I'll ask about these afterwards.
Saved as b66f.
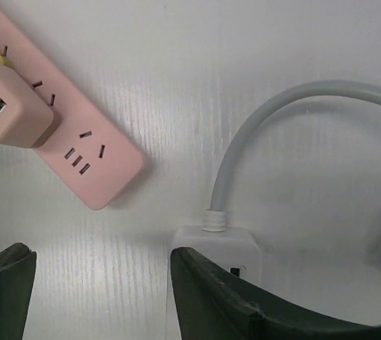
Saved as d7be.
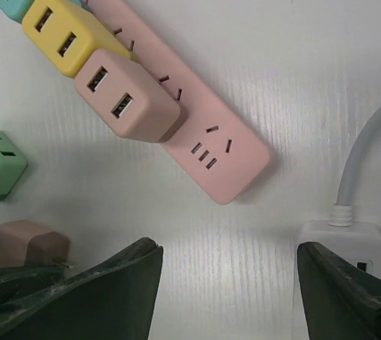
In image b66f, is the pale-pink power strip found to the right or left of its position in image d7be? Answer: Left.
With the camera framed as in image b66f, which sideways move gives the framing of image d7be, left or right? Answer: Left.
